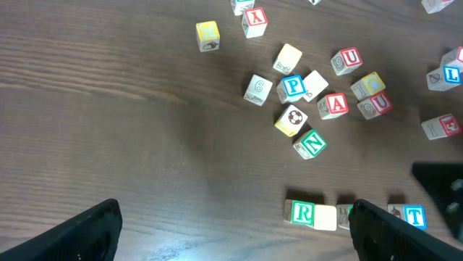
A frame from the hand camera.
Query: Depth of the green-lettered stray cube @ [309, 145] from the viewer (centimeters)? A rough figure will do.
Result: 32 cm
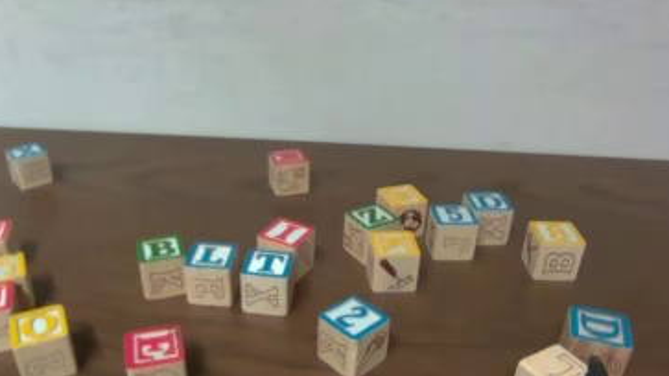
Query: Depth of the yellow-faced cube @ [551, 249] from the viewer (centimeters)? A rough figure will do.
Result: 40 cm
